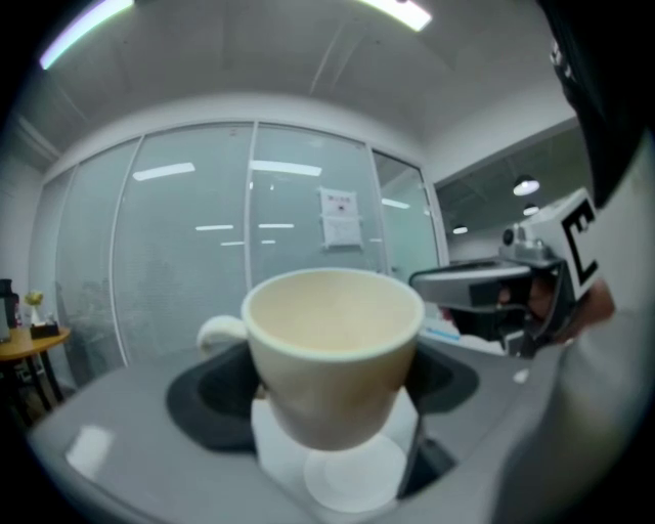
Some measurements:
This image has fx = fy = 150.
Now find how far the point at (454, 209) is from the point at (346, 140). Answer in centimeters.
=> 501.5 centimeters
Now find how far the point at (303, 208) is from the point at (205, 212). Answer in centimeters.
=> 64.3 centimeters
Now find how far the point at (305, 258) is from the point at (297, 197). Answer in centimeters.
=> 43.7 centimeters
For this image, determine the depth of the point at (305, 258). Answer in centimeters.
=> 100.3 centimeters
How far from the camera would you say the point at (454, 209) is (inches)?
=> 163.9 inches
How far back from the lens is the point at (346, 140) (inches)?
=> 48.7 inches
